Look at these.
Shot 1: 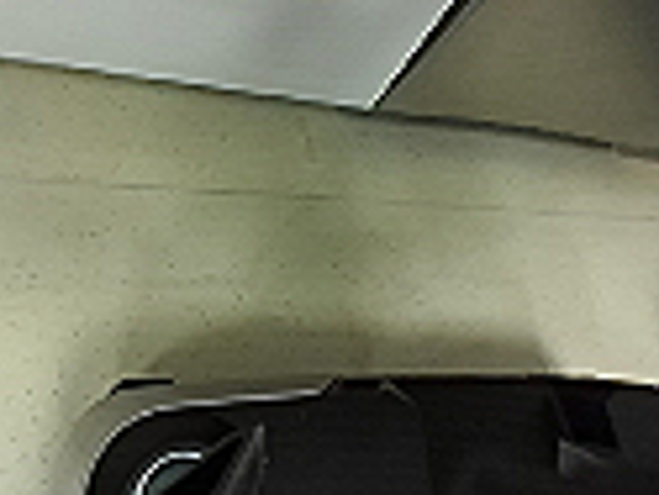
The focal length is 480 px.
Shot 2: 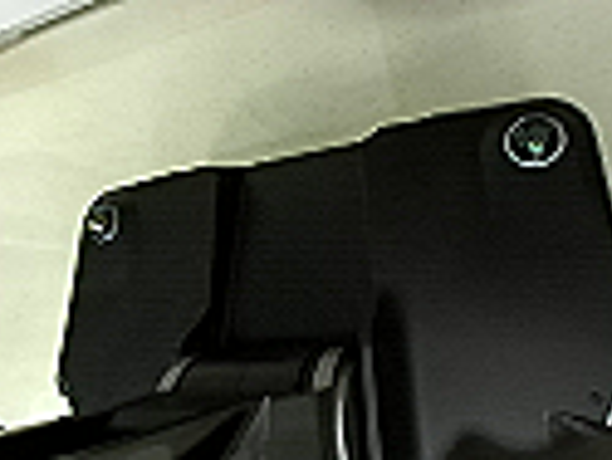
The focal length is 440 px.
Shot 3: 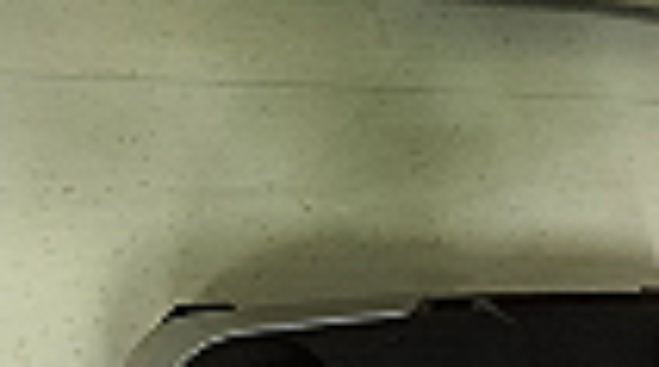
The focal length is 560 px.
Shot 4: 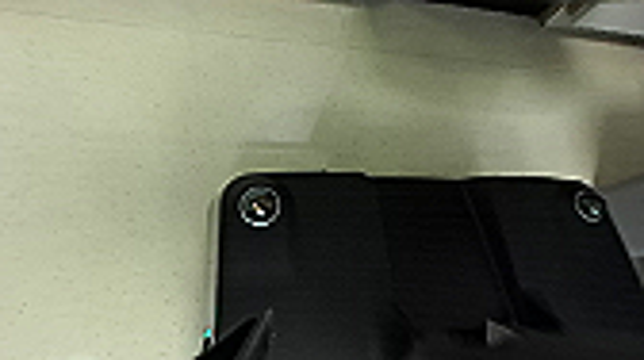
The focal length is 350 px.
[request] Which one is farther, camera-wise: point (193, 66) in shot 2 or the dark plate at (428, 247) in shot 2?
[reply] point (193, 66) in shot 2
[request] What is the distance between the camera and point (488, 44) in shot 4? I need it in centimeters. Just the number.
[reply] 108.8
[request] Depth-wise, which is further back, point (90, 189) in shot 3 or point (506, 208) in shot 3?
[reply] point (506, 208) in shot 3
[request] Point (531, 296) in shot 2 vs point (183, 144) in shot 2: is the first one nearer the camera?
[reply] Yep.
